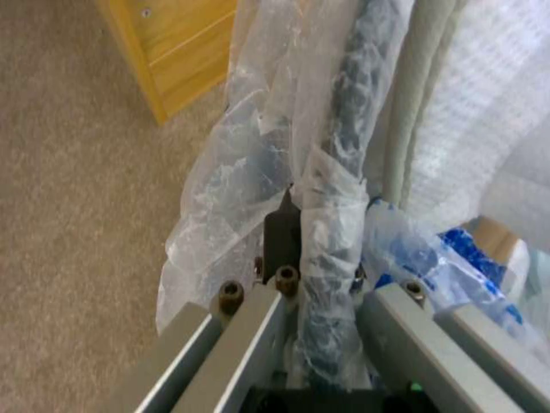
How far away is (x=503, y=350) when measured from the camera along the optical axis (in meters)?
0.073

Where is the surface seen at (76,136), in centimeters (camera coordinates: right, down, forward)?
(-30.2, -8.3, 42.4)

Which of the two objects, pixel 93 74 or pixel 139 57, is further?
pixel 93 74

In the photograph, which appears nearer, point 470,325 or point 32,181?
point 470,325

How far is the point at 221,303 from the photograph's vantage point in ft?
0.332

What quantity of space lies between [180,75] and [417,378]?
0.413 meters

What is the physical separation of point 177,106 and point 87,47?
0.607 feet

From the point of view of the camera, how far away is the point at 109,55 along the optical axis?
46.6cm

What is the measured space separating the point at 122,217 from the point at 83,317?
109 mm

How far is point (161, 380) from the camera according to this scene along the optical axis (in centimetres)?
7.1

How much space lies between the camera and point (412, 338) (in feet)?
0.253

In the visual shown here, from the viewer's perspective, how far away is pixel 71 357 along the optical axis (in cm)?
34.4

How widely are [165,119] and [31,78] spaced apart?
229mm

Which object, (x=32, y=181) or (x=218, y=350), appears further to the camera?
(x=32, y=181)

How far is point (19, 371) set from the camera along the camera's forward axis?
33.6cm

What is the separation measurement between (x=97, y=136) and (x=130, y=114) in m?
0.056

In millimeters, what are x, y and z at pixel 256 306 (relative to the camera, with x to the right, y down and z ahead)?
(-5, 24, 92)

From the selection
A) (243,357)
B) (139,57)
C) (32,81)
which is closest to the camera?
(243,357)

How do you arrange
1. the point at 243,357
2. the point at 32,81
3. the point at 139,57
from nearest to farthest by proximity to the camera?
the point at 243,357 < the point at 139,57 < the point at 32,81

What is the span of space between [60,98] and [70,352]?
29.6 centimetres

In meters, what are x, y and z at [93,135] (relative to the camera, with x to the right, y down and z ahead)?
(-0.278, -0.084, 0.426)

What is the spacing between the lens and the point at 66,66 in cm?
45.6

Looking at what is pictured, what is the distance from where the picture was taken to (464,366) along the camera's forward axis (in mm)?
69
